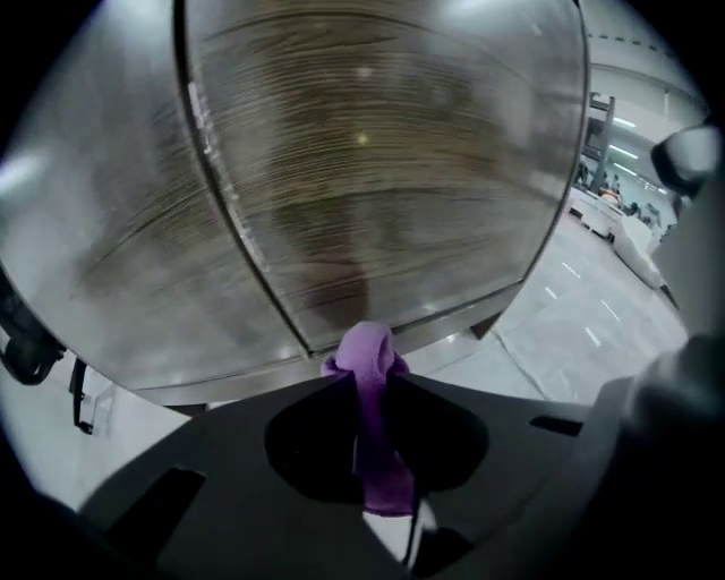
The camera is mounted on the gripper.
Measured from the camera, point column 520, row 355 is 46 cm away.
